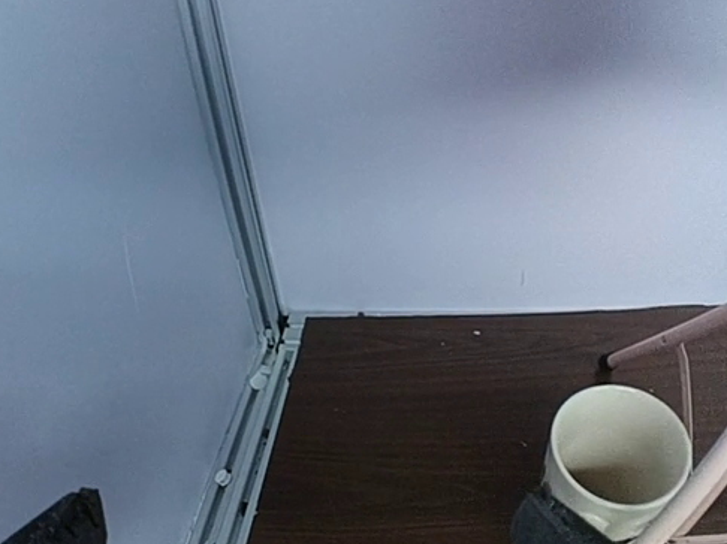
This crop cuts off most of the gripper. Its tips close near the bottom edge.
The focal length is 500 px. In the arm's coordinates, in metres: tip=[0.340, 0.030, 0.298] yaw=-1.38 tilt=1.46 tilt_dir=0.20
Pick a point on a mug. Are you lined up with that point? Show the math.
Mug: at (621, 449)
Going straight down, the gripper lands: below the picture
Gap right in the picture ≈ 0.188 m
Gap up in the picture ≈ 0.129 m
Picture right, in the arm's axes = (cos(yaw), sin(yaw)) = (cos(-1.38), sin(-1.38)) = (0.190, -0.982)
Picture up, in the arm's axes = (-sin(yaw), cos(yaw)) = (0.982, 0.190)
Move = gap right · picture right + gap up · picture up = 0.188 · (0.190, -0.982) + 0.129 · (0.982, 0.190) = (0.162, -0.160) m
New position = tip + move = (0.340, 0.030) + (0.162, -0.160) = (0.502, -0.130) m
Distance to move = √(0.162² + (-0.160)²) = 0.228 m
Lined up (within 0.02 m)? 0.228 ≥ 0.02, so no
